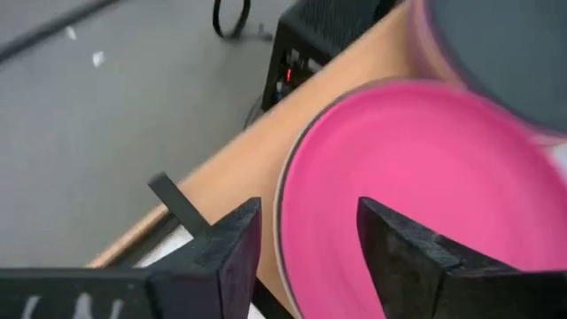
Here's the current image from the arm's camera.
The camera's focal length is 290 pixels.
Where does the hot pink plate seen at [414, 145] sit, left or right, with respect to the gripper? Right
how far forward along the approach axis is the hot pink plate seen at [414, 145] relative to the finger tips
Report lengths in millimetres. 127 mm
